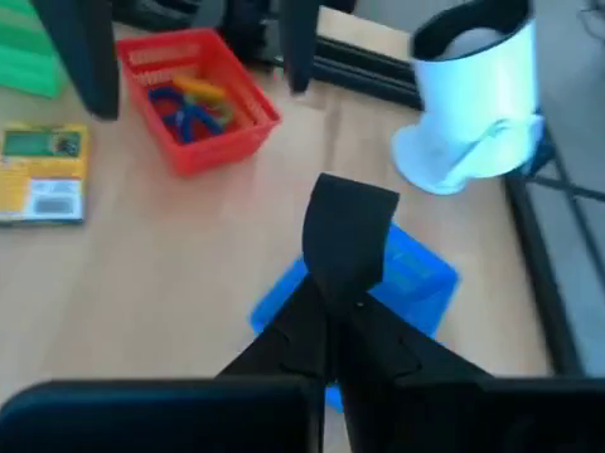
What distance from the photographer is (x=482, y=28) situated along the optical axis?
0.390 metres

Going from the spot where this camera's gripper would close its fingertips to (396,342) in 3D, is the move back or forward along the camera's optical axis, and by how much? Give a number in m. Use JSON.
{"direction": "back", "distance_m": 0.040}

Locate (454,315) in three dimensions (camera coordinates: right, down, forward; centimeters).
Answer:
(14.5, 8.5, 39.5)

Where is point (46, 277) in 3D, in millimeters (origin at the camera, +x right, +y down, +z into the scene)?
(-197, 39, 308)

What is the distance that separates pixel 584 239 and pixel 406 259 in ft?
6.201

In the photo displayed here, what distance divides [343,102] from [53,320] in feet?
1.321

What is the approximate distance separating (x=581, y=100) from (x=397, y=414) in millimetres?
3125

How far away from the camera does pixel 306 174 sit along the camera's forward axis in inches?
17.42

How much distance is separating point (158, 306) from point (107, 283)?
0.143 ft

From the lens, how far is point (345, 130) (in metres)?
0.499

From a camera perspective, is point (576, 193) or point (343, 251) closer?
point (343, 251)

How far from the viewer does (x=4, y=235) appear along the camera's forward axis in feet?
1.035

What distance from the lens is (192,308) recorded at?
1.075 ft

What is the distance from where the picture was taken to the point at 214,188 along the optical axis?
39.7 cm

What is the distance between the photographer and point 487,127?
1.292 ft

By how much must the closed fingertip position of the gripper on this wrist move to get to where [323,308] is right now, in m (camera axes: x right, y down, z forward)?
(-0.004, -0.001, -0.026)

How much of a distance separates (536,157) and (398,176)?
20.0cm

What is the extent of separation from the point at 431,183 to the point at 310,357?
441 mm

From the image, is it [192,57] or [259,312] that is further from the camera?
[192,57]

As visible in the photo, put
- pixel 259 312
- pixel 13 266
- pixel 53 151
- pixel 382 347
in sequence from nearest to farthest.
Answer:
pixel 382 347 < pixel 259 312 < pixel 13 266 < pixel 53 151

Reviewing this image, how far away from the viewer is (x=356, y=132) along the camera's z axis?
501 millimetres

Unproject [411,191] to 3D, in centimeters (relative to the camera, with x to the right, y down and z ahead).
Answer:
(12.5, -4.0, 47.3)

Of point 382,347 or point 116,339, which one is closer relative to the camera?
point 382,347

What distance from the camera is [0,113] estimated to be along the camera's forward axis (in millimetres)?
375

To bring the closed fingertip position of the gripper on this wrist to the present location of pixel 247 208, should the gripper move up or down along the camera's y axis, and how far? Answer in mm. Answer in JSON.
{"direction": "up", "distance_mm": 36}

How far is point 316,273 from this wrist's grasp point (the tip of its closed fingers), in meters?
0.020

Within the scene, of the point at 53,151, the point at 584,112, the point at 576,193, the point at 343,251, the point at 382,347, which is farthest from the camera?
the point at 584,112
